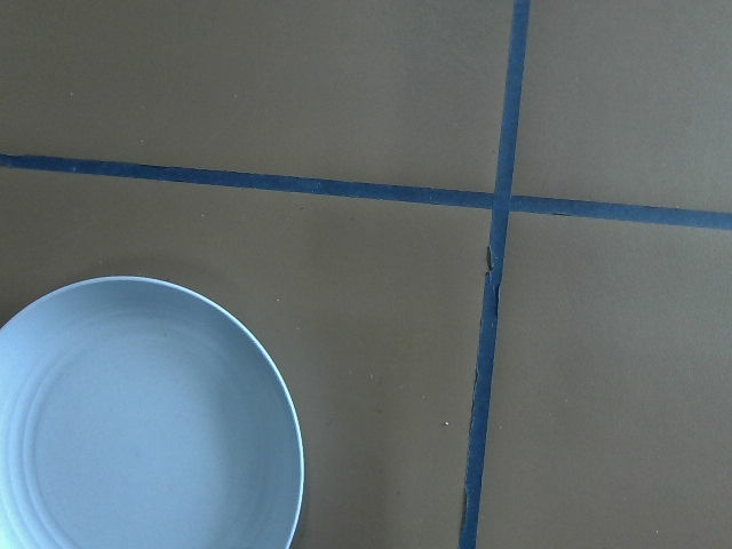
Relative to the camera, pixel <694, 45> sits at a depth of 327 mm.
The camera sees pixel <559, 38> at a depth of 335 mm.
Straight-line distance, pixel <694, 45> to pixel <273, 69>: 267 mm.
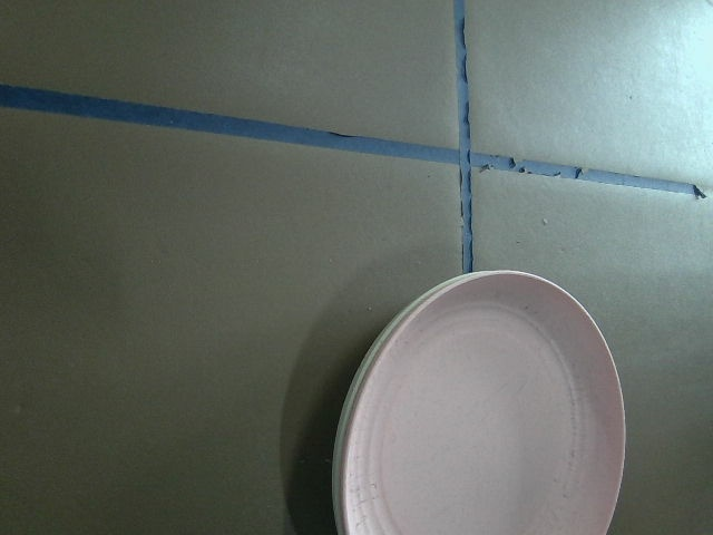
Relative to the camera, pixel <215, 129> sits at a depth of 272 mm.
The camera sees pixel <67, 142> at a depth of 237 mm.
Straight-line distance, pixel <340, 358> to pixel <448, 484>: 109 mm.
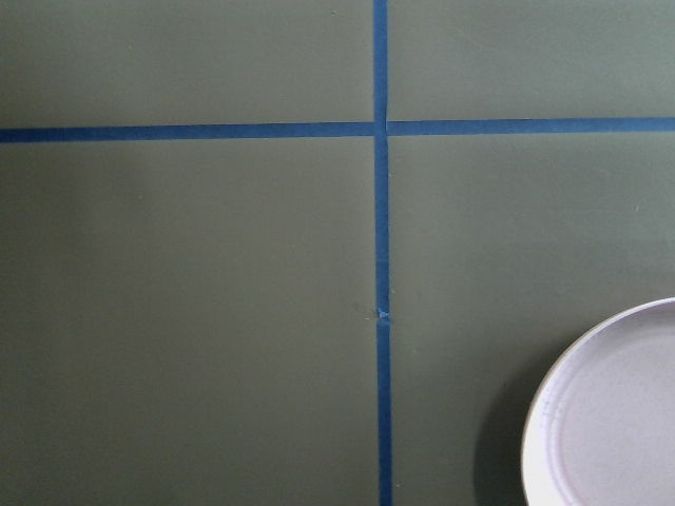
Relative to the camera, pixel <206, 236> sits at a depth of 351 mm.
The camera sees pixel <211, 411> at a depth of 363 mm.
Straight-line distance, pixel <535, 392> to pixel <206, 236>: 266 mm.
